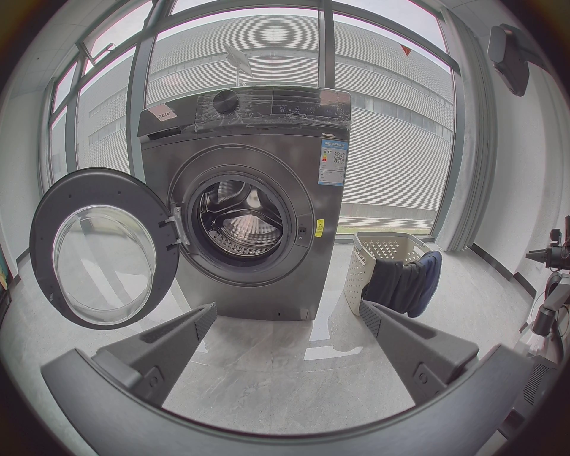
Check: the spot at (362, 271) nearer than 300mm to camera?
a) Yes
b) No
b) No

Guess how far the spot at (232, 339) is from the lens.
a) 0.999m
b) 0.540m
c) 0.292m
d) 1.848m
b) 0.540m

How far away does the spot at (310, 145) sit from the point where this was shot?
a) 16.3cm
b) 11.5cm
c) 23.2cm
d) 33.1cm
d) 33.1cm

